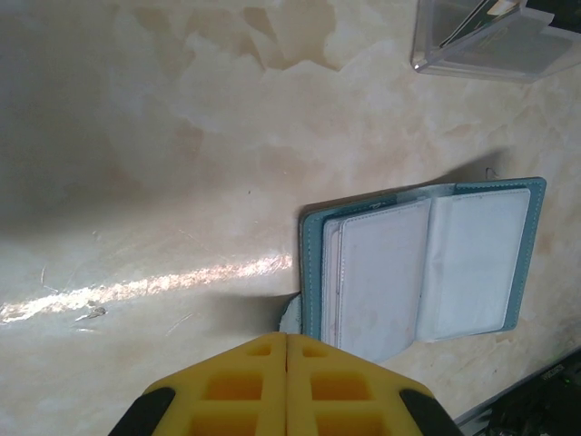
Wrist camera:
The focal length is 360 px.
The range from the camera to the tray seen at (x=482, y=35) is 14.7 centimetres.
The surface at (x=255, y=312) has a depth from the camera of 16.5 centimetres.
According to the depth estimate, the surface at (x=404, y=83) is 16.9 centimetres from the camera.
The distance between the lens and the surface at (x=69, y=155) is 11.1 centimetres.
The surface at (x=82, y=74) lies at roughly 10.7 centimetres from the camera.
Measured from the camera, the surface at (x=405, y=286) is 20.1 centimetres away.
